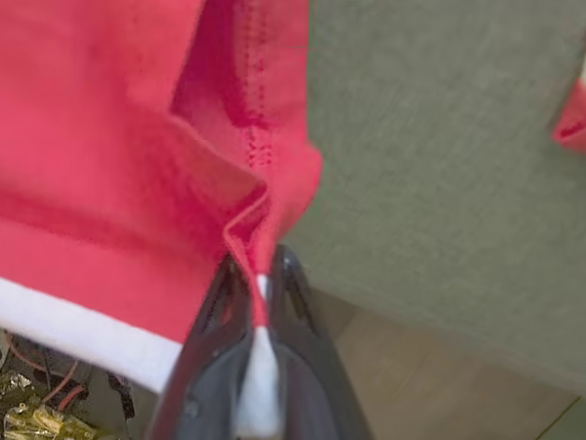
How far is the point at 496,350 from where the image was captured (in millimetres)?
180

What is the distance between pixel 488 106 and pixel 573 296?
0.072 m

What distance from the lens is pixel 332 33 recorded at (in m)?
0.128

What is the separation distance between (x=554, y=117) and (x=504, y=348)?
0.084 meters

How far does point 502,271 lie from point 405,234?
0.033m

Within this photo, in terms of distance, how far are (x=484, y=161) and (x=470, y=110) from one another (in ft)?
0.055

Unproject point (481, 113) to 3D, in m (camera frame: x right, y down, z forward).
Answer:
(0.052, -0.029, 0.137)

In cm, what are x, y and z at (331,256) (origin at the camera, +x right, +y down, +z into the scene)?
(1.3, 1.3, 17.1)

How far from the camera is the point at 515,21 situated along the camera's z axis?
123 millimetres

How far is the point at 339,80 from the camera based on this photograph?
5.34 inches

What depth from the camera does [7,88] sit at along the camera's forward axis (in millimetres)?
123

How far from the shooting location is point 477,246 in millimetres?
160

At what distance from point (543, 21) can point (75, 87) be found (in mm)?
122

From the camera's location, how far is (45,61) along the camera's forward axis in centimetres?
12.0

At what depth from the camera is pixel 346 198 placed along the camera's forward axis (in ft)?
0.517

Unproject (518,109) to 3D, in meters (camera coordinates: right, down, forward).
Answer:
(0.061, -0.030, 0.136)

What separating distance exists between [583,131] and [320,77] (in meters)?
0.072

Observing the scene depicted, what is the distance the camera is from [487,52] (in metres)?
0.128
